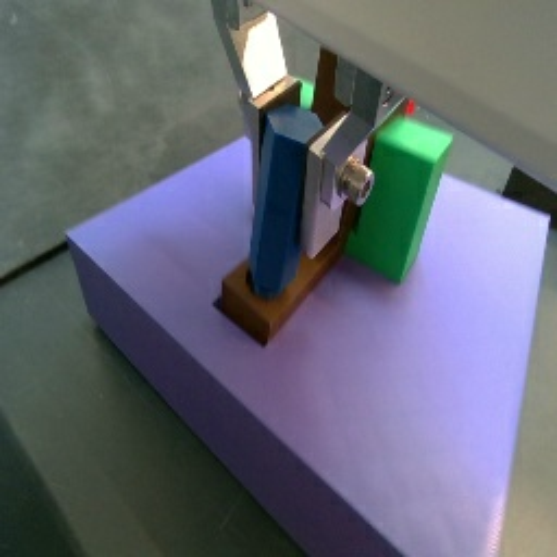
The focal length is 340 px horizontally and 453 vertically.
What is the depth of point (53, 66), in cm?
28.9
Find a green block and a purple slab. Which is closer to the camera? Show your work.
Green block: at (410, 162), depth ~ 15.9 cm
Purple slab: at (381, 418), depth ~ 13.5 cm
Depths: 13.5 < 15.9
Closer: purple slab
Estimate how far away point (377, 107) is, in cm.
9.8
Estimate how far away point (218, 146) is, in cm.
38.9
